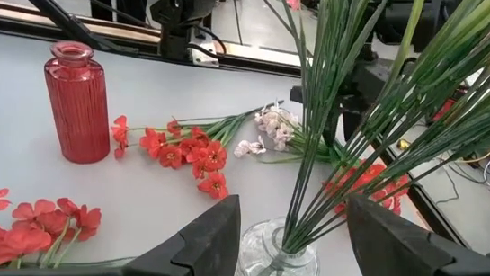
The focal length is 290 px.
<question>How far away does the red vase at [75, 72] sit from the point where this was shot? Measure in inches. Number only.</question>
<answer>11.2</answer>
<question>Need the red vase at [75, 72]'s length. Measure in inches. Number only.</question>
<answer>5.3</answer>
